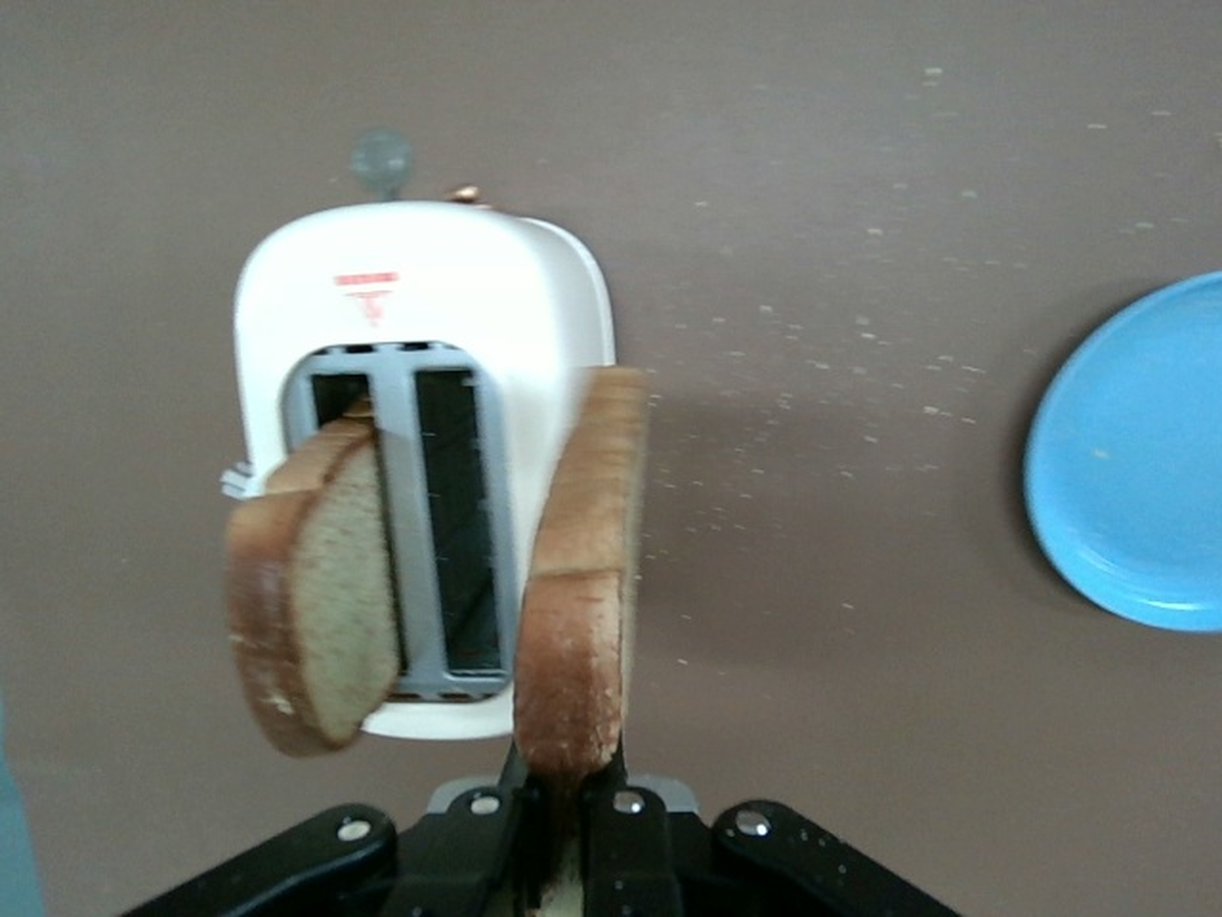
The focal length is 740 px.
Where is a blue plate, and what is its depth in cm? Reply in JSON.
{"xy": [1137, 461], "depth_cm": 41.0}
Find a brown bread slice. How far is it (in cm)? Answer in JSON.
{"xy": [583, 575], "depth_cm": 13.5}
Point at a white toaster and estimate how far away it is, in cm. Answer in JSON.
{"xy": [422, 287], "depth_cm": 26.6}
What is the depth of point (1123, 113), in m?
0.374
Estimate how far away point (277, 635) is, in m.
0.222
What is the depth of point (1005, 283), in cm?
39.9
